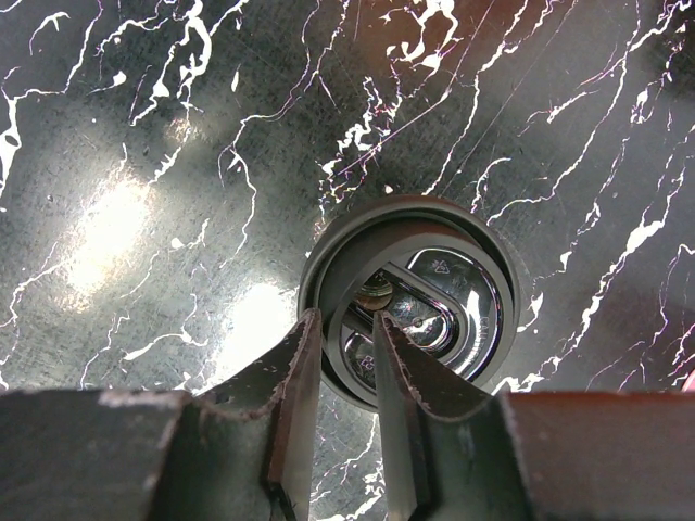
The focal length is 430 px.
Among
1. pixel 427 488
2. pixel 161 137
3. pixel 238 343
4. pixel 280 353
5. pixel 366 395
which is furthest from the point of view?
pixel 238 343

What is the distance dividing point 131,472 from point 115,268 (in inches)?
9.60

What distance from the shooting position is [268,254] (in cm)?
25.1

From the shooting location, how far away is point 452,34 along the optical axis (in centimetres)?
23.3

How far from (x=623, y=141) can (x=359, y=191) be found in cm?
16.5

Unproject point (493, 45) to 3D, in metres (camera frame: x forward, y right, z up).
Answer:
(0.237, 0.080, 0.124)

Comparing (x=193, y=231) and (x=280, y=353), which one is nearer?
(x=280, y=353)

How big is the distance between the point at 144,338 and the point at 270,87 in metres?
0.16

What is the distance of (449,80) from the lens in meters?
0.24

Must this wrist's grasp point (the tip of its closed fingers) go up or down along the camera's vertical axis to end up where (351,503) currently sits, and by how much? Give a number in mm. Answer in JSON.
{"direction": "down", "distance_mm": 148}

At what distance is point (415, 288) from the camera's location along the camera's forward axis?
0.495ft

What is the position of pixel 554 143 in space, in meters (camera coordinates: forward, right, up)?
(0.253, 0.121, 0.073)

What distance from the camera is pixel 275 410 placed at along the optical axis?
0.07 meters

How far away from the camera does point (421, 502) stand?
0.212 ft

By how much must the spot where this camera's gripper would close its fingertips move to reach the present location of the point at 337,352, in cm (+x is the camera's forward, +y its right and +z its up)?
(0.4, -0.3, -1.2)

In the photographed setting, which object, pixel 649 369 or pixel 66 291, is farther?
pixel 649 369

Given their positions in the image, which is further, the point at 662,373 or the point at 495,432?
the point at 662,373

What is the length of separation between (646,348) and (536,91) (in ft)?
0.63

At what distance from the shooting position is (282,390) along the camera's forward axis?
8.1cm

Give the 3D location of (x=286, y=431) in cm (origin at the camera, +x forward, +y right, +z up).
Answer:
(7.5, -1.2, -3.0)

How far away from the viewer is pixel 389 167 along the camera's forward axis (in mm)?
246

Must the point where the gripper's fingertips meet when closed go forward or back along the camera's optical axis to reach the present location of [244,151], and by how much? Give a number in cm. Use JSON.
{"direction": "forward", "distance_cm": 8.7}

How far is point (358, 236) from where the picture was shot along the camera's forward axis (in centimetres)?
15.5

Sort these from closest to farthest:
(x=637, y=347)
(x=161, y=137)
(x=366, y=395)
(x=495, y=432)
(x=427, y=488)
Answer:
(x=495, y=432), (x=427, y=488), (x=366, y=395), (x=161, y=137), (x=637, y=347)

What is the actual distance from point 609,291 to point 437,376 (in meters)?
0.24

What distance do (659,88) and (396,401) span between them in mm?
278

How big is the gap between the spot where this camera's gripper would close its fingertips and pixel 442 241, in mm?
43
